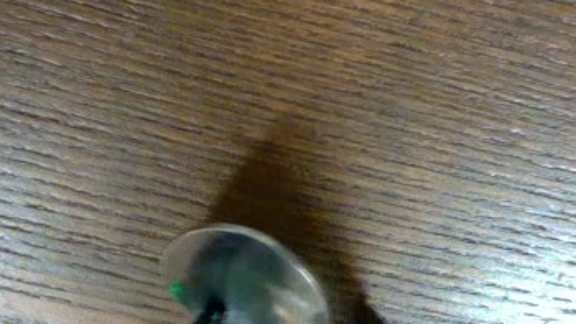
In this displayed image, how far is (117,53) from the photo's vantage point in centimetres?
7.8

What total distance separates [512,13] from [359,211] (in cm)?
3.8

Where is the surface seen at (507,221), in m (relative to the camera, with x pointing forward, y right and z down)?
(0.088, 0.036, 0.010)

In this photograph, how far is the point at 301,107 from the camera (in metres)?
0.081

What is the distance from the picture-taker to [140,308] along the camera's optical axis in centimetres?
9.7

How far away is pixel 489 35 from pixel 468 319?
1.99 inches

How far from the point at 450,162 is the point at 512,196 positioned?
1.2 centimetres

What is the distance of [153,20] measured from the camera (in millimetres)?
77

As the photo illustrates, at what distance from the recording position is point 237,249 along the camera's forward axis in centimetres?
8.9

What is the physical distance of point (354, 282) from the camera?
0.306 feet

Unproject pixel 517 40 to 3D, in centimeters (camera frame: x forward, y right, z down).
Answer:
(7.6, 3.3, -1.8)

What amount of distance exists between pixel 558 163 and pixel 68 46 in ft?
0.253

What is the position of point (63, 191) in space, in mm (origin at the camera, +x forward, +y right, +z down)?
(88, -37, 5)

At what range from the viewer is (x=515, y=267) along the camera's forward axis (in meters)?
0.091

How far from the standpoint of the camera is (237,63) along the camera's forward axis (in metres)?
0.079

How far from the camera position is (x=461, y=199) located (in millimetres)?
86
